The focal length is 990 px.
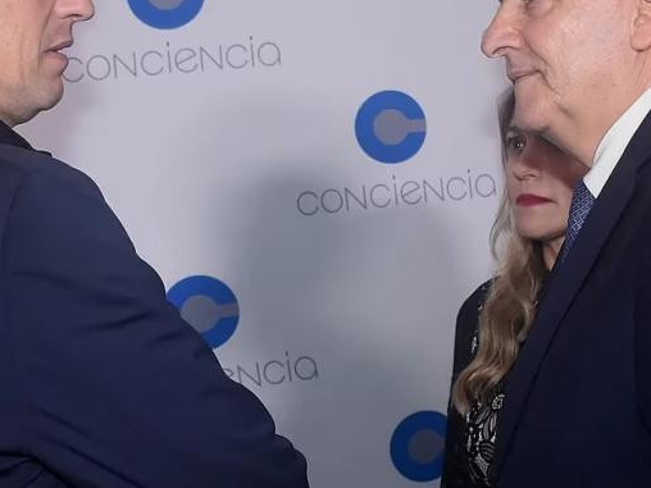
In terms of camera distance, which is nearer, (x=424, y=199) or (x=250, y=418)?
(x=250, y=418)

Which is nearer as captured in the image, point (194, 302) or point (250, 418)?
point (250, 418)

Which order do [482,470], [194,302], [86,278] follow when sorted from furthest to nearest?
[194,302], [482,470], [86,278]

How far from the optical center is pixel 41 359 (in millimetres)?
946

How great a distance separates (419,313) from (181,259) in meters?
0.49

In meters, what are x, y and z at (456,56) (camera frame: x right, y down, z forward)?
(0.27, -0.38, 2.03)

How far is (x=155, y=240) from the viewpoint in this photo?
75.0 inches

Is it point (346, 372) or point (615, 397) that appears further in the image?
point (346, 372)

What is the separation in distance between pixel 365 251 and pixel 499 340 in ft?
1.33

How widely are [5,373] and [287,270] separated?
1.04 metres

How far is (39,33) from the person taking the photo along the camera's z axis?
1.16 meters

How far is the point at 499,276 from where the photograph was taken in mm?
1783

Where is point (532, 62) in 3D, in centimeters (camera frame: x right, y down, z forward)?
(27, -24, 128)

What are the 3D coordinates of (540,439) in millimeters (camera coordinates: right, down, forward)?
(246, 225, 1136)

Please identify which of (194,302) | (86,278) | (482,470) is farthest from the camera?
(194,302)

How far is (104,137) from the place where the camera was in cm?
189

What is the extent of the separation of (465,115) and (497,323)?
528 mm

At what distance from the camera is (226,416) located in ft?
3.26

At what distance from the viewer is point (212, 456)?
3.22ft

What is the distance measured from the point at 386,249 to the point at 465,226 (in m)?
0.18

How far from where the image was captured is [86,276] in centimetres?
95

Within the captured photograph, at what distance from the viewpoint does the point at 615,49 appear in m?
1.22

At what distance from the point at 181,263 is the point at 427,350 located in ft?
1.73
